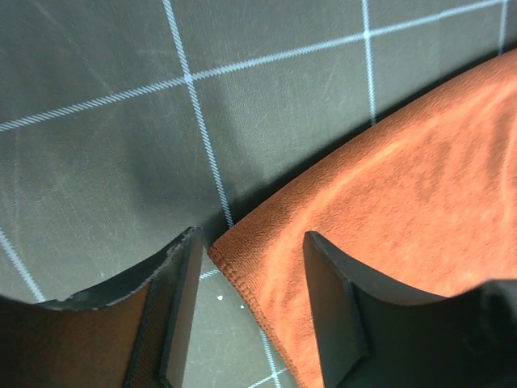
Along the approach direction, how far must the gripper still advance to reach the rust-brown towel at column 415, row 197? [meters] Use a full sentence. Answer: To be level with the rust-brown towel at column 415, row 197, the gripper must still advance 0.059 m.
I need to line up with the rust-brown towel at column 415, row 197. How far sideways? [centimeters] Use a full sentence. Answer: Centering the tool tip on the rust-brown towel at column 415, row 197 calls for a sideways translation of 11.5 cm to the right.
